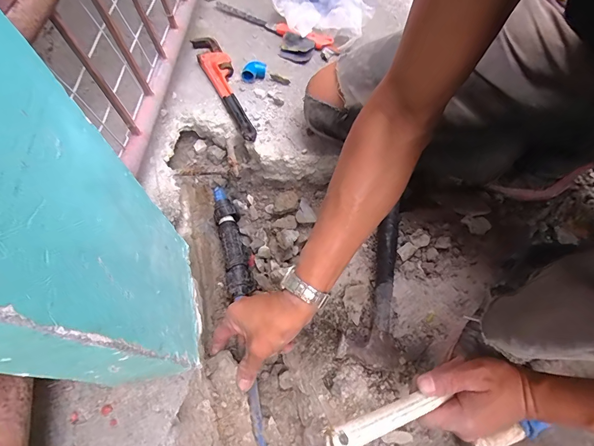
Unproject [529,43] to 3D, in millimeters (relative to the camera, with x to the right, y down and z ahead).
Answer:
(271, -209, 406)

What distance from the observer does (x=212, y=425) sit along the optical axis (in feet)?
1.356

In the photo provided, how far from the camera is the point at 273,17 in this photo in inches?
30.21

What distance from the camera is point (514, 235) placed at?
0.581 meters

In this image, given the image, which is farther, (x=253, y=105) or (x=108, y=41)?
(x=253, y=105)

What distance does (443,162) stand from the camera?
612mm

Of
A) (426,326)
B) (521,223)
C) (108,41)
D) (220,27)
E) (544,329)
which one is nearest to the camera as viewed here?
(544,329)

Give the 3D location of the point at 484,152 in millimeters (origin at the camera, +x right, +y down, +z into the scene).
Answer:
(302, -114, 560)

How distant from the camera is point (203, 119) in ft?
1.993

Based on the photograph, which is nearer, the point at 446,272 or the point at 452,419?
the point at 452,419

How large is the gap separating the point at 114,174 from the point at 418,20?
28.6 centimetres

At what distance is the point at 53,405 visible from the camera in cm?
32.8

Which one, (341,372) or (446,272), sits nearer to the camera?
(341,372)

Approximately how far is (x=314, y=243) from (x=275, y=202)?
0.243 metres

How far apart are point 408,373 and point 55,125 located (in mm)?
470

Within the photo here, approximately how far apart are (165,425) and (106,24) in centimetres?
45.2

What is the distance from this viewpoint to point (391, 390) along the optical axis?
0.454 m

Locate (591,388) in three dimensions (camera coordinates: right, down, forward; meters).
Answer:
(0.281, 0.158, 0.331)

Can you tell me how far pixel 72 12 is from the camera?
14.51 inches

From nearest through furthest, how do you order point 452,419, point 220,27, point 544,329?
point 544,329 → point 452,419 → point 220,27

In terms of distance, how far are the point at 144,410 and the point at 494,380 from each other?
1.161 feet

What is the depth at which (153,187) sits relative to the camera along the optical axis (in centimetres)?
51.7

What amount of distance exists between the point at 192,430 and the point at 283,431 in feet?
0.402
